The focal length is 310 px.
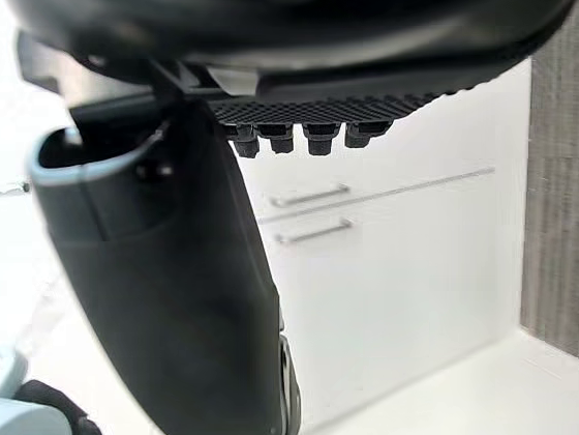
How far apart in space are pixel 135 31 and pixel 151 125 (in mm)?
14

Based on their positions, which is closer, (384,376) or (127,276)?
(127,276)

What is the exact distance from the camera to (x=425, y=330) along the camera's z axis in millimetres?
649

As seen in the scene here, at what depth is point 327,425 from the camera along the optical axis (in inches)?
23.07

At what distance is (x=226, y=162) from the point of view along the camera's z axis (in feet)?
0.203

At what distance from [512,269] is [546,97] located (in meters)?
0.390

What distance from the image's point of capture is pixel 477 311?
70.5 centimetres

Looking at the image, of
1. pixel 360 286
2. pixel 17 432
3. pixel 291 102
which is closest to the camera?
pixel 291 102

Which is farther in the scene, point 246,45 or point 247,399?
point 247,399

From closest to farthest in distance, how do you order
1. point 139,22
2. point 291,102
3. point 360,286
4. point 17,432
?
1. point 139,22
2. point 291,102
3. point 17,432
4. point 360,286

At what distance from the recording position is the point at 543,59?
1.986ft

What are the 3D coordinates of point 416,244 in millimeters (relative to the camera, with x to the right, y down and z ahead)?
(246, 55, 604)

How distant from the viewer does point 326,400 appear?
1.886 feet

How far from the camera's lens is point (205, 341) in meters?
0.062

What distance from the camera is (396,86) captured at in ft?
0.193

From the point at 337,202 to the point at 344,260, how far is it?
0.104 meters

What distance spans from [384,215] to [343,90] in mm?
529

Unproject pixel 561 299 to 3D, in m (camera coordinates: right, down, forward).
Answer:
(0.600, 0.182, 0.666)

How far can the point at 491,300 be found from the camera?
720mm

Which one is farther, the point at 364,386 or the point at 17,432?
the point at 364,386

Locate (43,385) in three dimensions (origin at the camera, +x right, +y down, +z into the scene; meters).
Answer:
(-0.144, 0.098, 0.187)

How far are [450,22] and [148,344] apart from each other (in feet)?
0.243

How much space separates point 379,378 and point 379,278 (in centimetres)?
21.0
